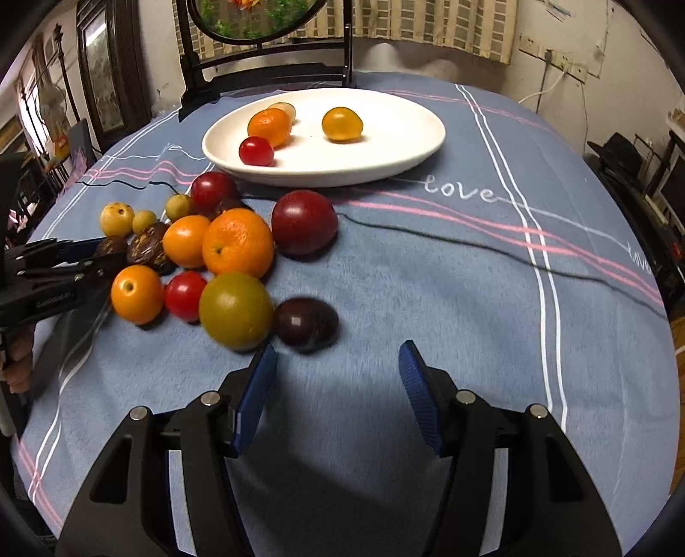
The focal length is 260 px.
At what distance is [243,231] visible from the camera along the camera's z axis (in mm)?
133

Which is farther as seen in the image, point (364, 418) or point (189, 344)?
point (189, 344)

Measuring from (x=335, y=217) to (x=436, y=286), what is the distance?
72 mm

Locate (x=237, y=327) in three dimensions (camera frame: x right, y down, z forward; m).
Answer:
(-0.045, 0.022, 0.110)

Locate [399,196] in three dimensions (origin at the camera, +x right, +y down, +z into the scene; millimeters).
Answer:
(45, -63, 188)

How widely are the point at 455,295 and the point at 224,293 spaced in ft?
0.398

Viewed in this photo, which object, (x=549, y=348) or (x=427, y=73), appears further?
(x=427, y=73)

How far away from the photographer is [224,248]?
0.132 meters

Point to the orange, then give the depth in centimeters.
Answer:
[270,125], 22.1 centimeters

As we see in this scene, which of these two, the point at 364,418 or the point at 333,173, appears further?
the point at 333,173

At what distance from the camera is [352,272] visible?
15.4 cm

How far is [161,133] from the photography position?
35.3cm

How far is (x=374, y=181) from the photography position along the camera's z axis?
7.96 inches

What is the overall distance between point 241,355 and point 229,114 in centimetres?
29.2

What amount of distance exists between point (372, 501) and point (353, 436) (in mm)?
33

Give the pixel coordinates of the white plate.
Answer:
[398, 150]

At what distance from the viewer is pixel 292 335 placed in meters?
0.114

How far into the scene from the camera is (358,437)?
10.2cm

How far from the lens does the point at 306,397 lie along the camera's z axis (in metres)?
0.113
